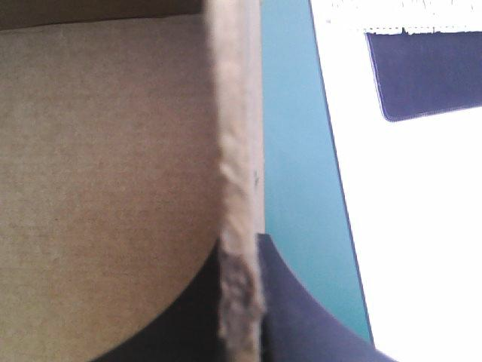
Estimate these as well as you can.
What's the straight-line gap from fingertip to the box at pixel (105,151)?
roughly 77 millimeters
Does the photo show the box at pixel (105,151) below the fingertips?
no
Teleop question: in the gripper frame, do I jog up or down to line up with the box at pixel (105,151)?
up
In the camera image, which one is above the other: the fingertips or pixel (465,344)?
the fingertips
